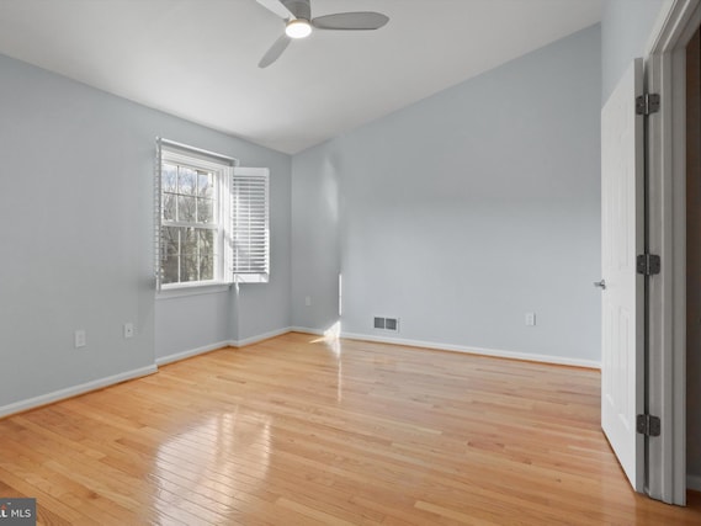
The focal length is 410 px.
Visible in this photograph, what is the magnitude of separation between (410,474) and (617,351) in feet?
4.11

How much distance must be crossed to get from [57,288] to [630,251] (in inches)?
145

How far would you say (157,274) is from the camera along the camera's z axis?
3745 millimetres

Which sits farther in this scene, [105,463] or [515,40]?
[515,40]

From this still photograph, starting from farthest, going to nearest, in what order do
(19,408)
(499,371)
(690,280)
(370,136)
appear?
1. (370,136)
2. (499,371)
3. (19,408)
4. (690,280)

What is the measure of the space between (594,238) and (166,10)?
3922 millimetres

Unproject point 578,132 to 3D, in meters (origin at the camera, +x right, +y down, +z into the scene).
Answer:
(2.15, -1.23, 3.89)

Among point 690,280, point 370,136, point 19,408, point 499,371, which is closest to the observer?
point 690,280

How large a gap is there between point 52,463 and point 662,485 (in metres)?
2.93

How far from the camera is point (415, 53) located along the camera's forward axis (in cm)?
369

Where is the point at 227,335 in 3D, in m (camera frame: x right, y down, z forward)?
(-1.44, 0.85, 4.74)

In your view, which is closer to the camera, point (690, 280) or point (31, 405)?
point (690, 280)

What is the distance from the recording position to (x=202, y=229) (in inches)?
174

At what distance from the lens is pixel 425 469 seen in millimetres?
2068

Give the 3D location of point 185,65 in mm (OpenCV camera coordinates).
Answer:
(-1294, -1543, 3184)

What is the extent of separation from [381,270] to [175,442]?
3.06 metres

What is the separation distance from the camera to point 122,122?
348 cm

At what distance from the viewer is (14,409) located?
2777 millimetres

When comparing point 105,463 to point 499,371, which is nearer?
point 105,463

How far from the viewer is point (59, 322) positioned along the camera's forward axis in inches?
120

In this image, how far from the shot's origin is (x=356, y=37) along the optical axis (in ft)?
10.7

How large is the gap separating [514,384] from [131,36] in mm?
3872

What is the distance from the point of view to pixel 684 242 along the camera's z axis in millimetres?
1741
